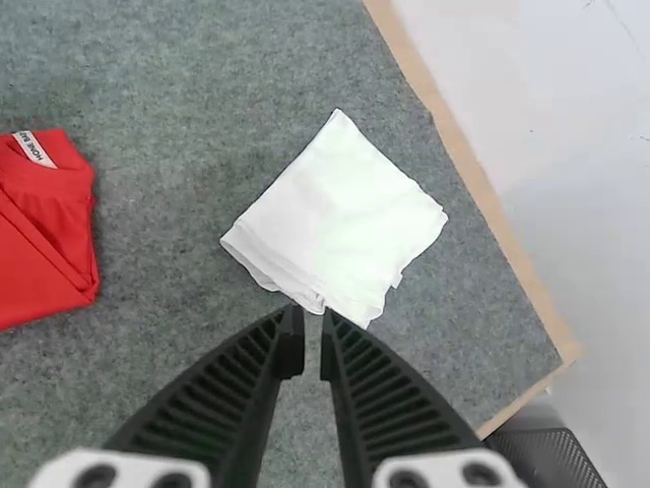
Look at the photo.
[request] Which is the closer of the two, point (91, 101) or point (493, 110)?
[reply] point (91, 101)
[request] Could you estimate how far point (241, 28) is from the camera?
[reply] around 0.447 m
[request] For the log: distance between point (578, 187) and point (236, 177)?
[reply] around 0.338 m
